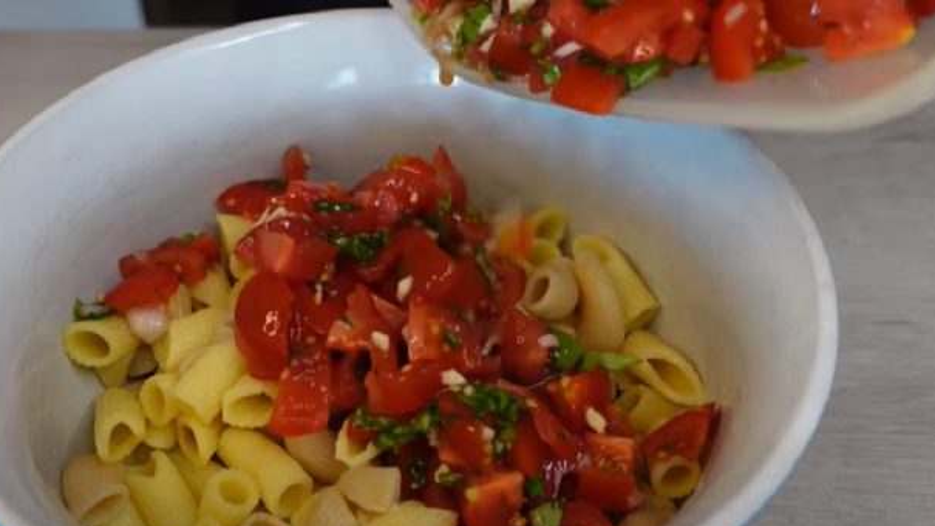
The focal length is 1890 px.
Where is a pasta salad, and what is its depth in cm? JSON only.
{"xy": [377, 401], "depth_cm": 51.9}
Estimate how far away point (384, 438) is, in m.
0.511
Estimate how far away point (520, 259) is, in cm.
57.3
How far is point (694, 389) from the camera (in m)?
0.538
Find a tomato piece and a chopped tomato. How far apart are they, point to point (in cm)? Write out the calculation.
Tomato piece: pixel (265, 324), depth ≈ 53.2 cm
Chopped tomato: pixel (288, 249), depth ≈ 53.8 cm
Difference in the image plane ≈ 2.2 cm
Depth difference = 53.8 - 53.2 = 0.6 cm
Distance = √(difference in the image plane² + depth difference²) = √(2.2² + 0.6²) = 2.3 cm
